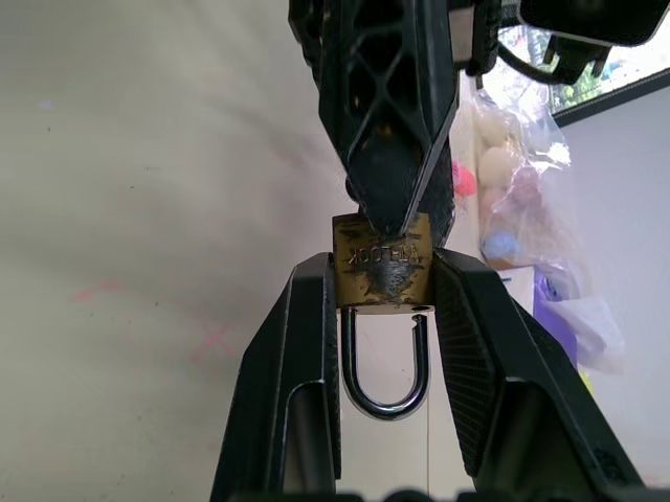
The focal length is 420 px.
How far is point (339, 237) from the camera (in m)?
0.094
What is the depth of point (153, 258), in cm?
17.7
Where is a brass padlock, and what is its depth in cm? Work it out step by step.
Position in the image: (382, 271)
Edge pixels: (335, 264), (430, 262)
Span in pixels = sqrt((430 - 335)^2 + (264 - 262)^2) = 95 px
True span: about 2.2 cm
Distance from the camera = focal length * true span / span in pixels = 420 * 2.2 / 95 = 9.7 cm
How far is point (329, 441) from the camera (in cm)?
6.5
